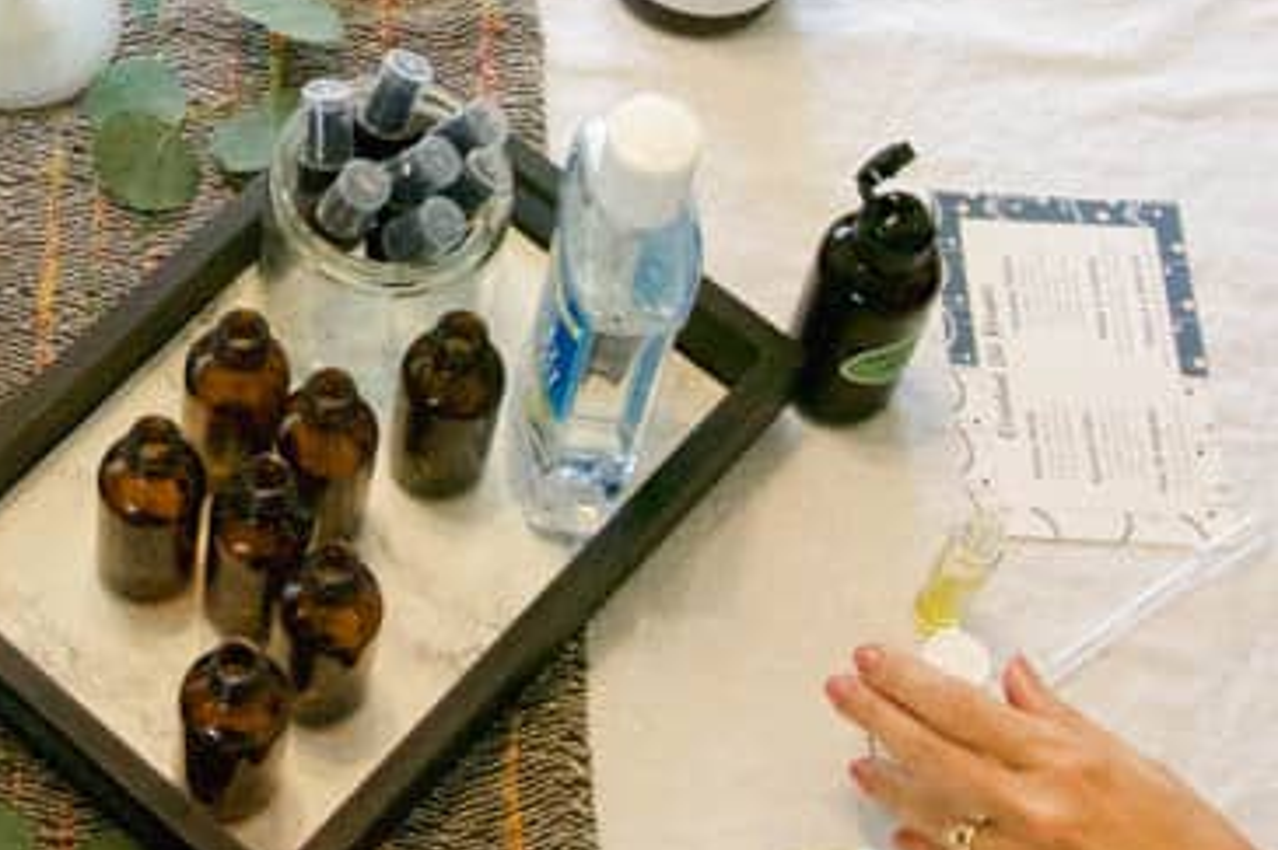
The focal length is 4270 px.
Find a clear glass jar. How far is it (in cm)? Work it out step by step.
Position in the image: (362, 285)
Edges: (271, 316), (509, 201)
Apparent span = √((509 − 271)² + (316 − 201)²) = 264 px
Real span ≈ 8.6 cm
Depth = focal length × real span ÷ apparent span = 4270 × 8.6 ÷ 264 = 139.1 cm
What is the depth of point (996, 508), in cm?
141.4
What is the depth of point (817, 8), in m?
1.538
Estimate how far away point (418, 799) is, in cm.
131.7
